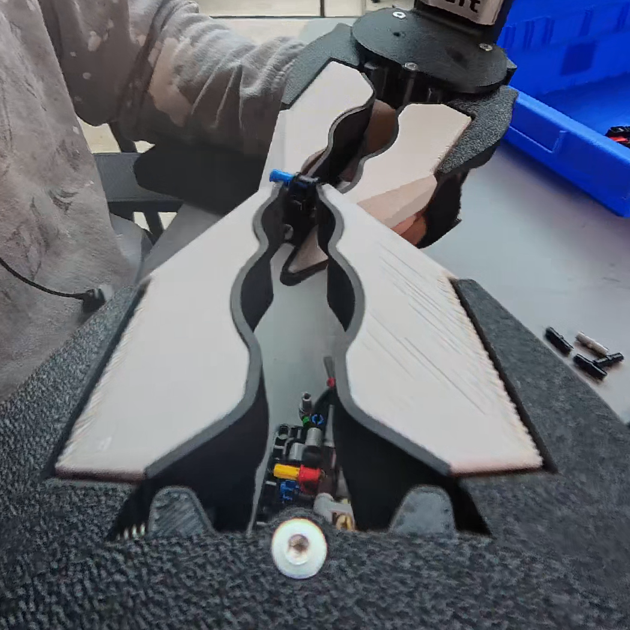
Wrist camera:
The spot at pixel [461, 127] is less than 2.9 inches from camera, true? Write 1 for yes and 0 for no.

0

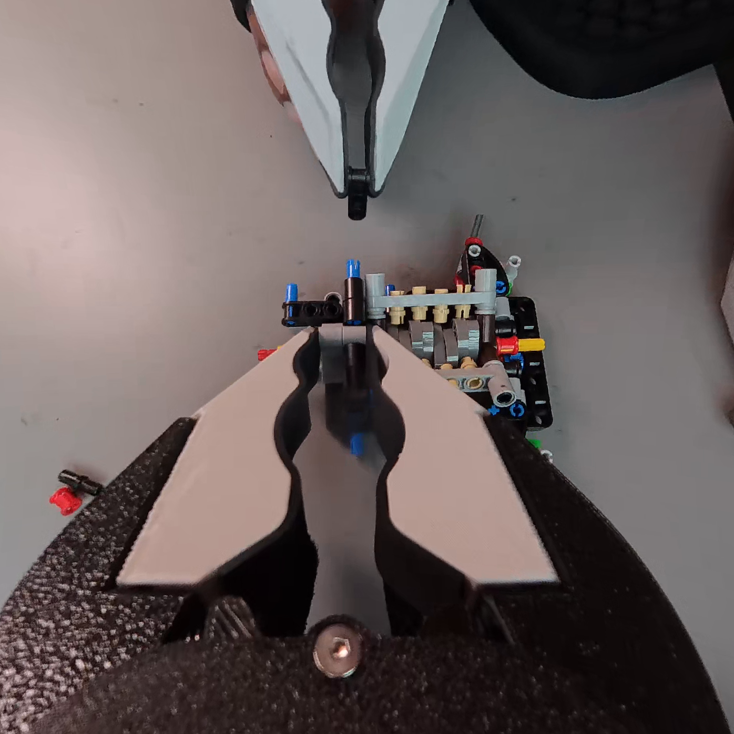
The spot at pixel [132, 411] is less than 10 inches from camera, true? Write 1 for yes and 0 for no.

1

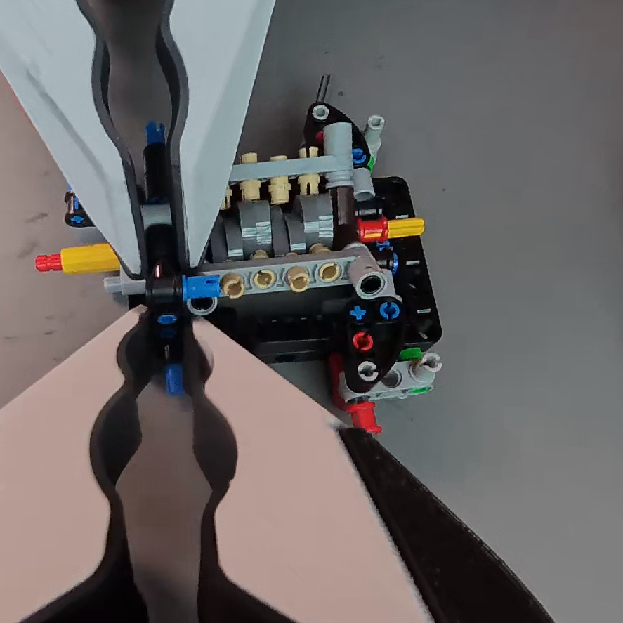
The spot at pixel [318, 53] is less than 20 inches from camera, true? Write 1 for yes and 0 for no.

1

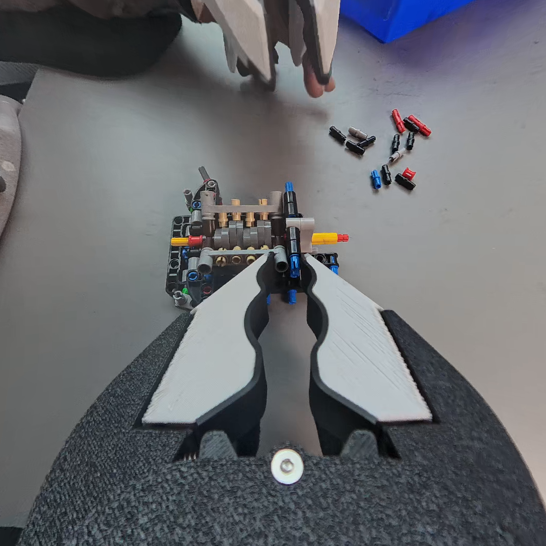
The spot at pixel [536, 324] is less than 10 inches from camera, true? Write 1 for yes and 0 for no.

1

